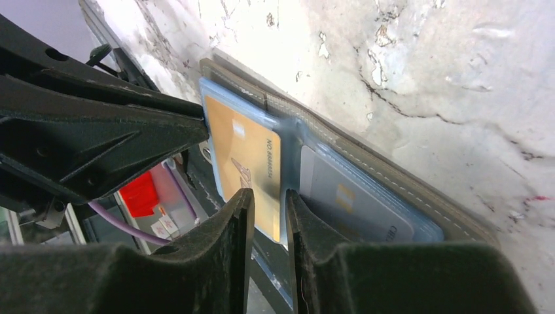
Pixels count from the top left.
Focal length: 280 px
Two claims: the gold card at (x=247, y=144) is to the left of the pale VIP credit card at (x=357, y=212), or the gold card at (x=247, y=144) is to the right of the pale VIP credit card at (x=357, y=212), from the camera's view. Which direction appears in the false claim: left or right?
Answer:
right
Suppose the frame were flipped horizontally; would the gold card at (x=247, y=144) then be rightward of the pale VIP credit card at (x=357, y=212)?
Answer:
yes
